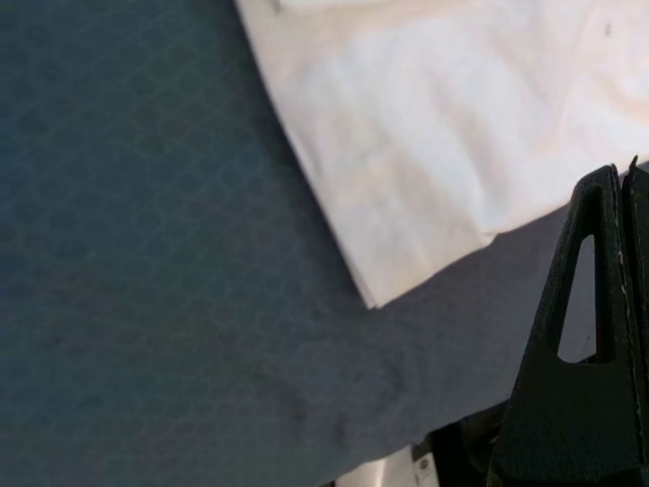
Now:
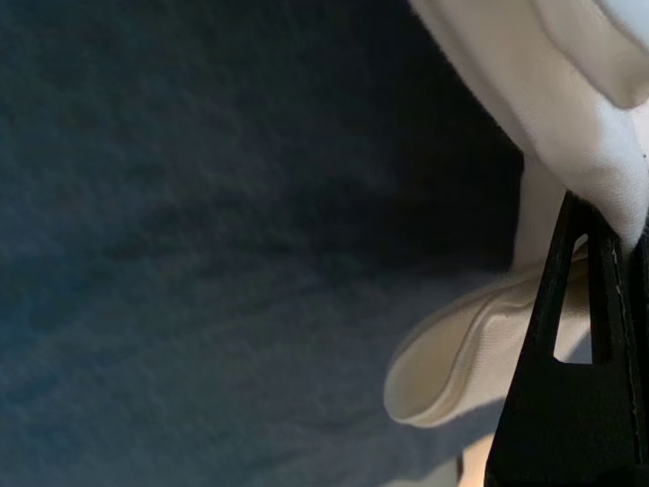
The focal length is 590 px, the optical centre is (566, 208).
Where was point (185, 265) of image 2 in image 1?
[250, 163]
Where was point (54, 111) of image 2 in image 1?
[190, 59]
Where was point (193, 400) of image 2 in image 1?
[254, 267]
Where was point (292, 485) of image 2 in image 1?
[319, 375]
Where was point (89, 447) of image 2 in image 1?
[194, 288]
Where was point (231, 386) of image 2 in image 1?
[277, 262]
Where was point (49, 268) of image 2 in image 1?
[181, 152]
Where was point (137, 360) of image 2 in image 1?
[223, 226]
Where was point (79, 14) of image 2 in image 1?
[205, 9]
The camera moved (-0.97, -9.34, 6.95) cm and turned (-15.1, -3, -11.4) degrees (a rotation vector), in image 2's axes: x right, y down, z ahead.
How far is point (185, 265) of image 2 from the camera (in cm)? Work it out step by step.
Match in image 1: (250, 163)
Lens distortion: small
Corrected for the turn = (250, 163) rotated by (15.1, 3, 11.4) degrees = (299, -59)
Shift in y = -59 - 265 = -324 px
Pixels from centre = -59 - 208 = -267 px
Depth = (focal length · move down - pixels from centre · move ahead) / shift = (590 · (-9.34) - (-267) · 6.95) / (-324) = (-5510.6 - (-1855.65)) / (-324) = -3654.95 / (-324) = 11.3 cm
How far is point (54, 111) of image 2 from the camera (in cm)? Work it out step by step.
Match in image 1: (190, 59)
Lens distortion: small
Corrected for the turn = (190, 59) rotated by (15.1, 3, 11.4) degrees = (244, -193)
Shift in y = -193 - 111 = -304 px
Pixels from centre = -193 - 208 = -401 px
Depth = (focal length · move down - pixels from centre · move ahead) / shift = (590 · (-9.34) - (-401) · 6.95) / (-304) = (-5510.6 - (-2786.95)) / (-304) = -2723.65 / (-304) = 9.0 cm
